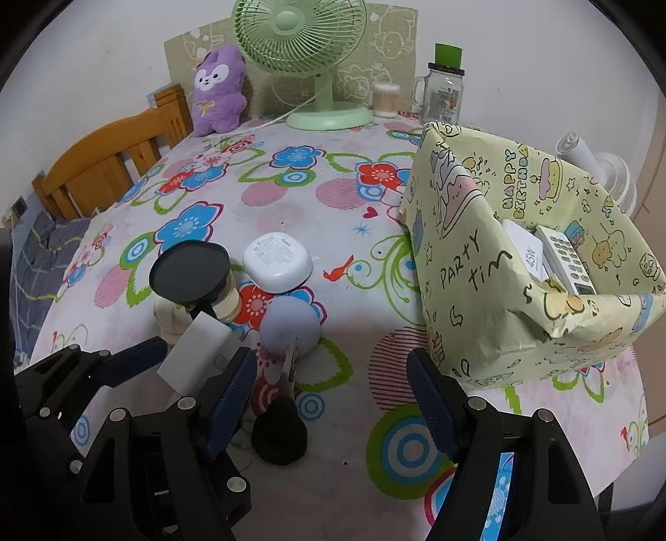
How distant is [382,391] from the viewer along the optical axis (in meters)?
0.14

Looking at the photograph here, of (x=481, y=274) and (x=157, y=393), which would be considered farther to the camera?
(x=157, y=393)

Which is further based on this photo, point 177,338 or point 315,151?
point 315,151

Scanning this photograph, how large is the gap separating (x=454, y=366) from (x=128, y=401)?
0.21 m

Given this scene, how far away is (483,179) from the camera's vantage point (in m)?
0.17

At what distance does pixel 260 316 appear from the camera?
0.562 ft

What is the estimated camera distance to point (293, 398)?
0.430 ft

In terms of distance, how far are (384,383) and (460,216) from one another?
9.9 centimetres

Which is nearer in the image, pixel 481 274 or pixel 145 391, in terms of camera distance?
pixel 481 274

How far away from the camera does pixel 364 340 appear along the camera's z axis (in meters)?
0.16

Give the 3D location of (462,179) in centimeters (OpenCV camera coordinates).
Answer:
(5.7, -4.6, 9.5)

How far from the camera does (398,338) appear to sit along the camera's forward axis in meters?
0.16

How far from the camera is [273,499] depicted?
0.325 ft

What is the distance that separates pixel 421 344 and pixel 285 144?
35.5cm

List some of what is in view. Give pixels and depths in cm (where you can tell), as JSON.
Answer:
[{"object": "yellow gift-wrapped box", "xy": [479, 291], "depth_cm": 8.1}, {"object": "glass jar", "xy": [443, 92]}, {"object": "remote", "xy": [566, 258]}, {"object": "swab pot", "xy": [385, 100], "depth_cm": 41.6}, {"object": "small black pear-shaped knob", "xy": [279, 433], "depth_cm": 11.6}, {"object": "white adapter", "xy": [527, 254], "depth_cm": 15.0}]

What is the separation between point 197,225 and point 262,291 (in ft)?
0.41

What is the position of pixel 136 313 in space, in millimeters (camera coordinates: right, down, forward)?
(-169, 25, 174)

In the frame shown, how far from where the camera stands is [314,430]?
125mm
